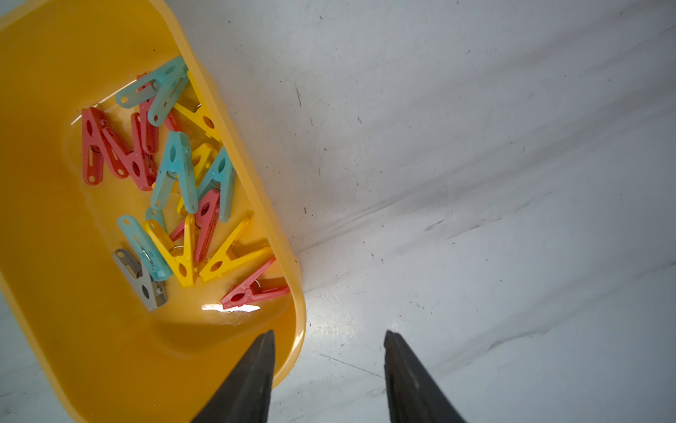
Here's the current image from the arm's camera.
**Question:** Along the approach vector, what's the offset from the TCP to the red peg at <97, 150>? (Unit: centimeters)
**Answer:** Close to 13.1 cm.

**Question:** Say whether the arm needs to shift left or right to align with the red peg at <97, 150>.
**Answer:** Easy: left.

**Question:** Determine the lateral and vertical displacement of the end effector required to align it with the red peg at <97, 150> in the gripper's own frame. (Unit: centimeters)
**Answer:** To center the red peg at <97, 150> on the tool axis, the gripper moves 19.5 cm left and 4.3 cm up.

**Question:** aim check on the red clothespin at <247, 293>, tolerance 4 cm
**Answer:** Nope.

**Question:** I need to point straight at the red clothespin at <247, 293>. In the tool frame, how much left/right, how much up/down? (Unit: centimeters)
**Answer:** Move the gripper 6.8 cm left and 5.1 cm down.

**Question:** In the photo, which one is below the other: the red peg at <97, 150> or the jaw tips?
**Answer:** In the photo, the jaw tips are below the red peg at <97, 150>.

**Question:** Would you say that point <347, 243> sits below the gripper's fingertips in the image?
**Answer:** Nope.

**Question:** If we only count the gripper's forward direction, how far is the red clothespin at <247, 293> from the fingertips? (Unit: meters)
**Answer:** The red clothespin at <247, 293>: 0.079 m.

